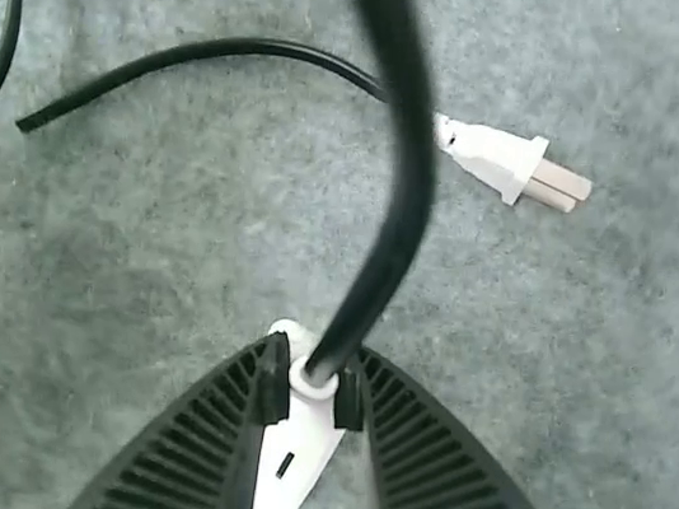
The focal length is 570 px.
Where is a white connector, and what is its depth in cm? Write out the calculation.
Pixel: (507, 160)
Opposite edges: (446, 153), (590, 185)
Size in the image = sqrt((590 - 446)^2 + (185 - 153)^2) = 148 px
True size: about 4.1 cm
Distance = focal length * true size / size in the image = 570 * 4.1 / 148 = 15.8 cm
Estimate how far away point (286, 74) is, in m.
0.18
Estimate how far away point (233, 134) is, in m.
0.17
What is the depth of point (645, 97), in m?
0.18
